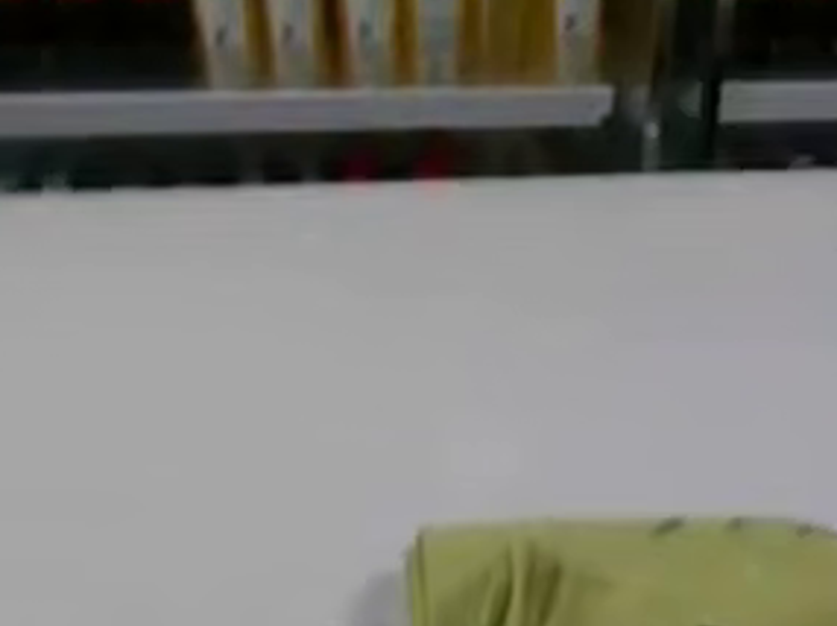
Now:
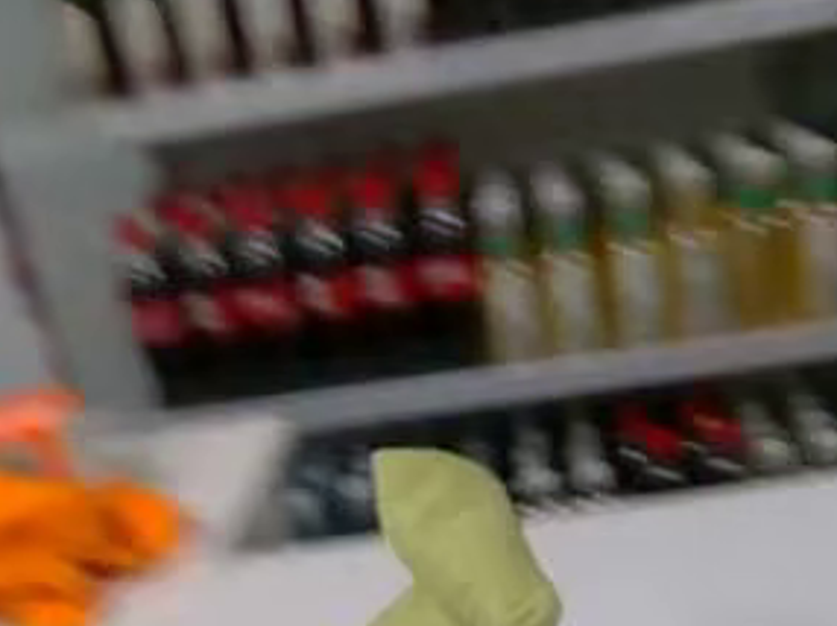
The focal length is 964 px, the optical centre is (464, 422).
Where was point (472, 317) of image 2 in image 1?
[172, 26]
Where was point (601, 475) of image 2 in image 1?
hidden
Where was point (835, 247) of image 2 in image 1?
[582, 2]
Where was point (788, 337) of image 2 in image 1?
[522, 96]
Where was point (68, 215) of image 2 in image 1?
out of view
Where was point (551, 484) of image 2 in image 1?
hidden
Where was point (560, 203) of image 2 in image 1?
out of view
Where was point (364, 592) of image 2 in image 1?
out of view
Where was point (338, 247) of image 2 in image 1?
out of view
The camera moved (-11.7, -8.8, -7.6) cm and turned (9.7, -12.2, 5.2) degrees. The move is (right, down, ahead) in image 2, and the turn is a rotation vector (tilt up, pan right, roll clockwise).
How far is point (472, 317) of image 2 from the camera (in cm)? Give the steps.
In image 1: (172, 26)
Lens distortion: small
With the camera's turn undone = (172, 26) rotated by (-9.7, 12.2, -5.2) degrees = (370, 235)
Parallax in x = 370 - 472 = -102 px
Pixels from centre = 370 - 464 = -94 px
Depth = (focal length · move right - pixels from centre · move ahead) / parallax = (964 · (-11.7) - (-94) · (-7.6)) / (-102) = (-11278.8 - 714.4) / (-102) = -11993.2 / (-102) = 117.6 cm
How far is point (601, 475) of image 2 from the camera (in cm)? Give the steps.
In image 1: hidden, so can't triangulate
Depth by eye ≈ 119.9 cm
